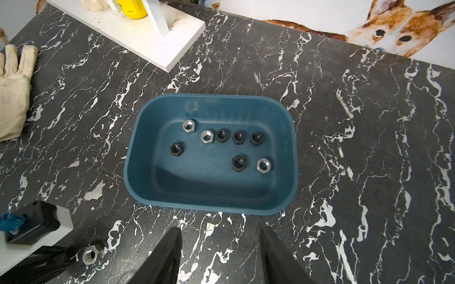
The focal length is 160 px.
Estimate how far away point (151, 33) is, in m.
0.385
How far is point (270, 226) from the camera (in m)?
0.254
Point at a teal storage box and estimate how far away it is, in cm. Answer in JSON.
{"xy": [209, 199], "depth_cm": 27.0}
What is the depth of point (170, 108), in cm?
28.8
